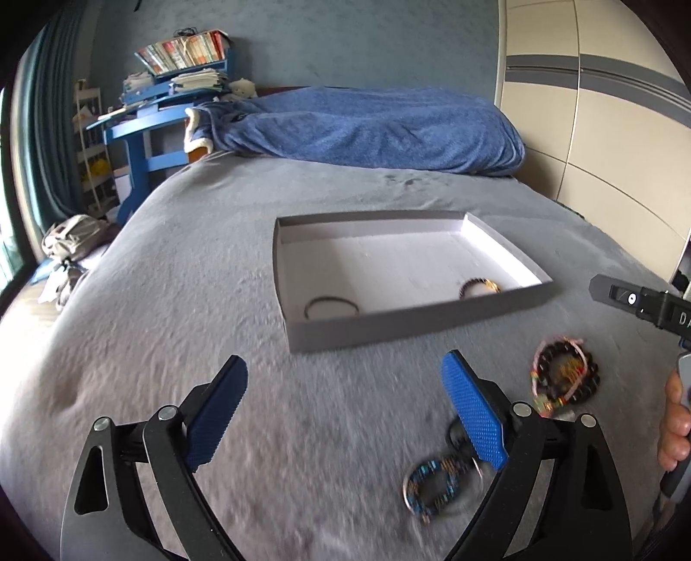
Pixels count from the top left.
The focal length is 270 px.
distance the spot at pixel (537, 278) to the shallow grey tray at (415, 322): 0.19 metres.
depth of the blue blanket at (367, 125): 0.86 metres.
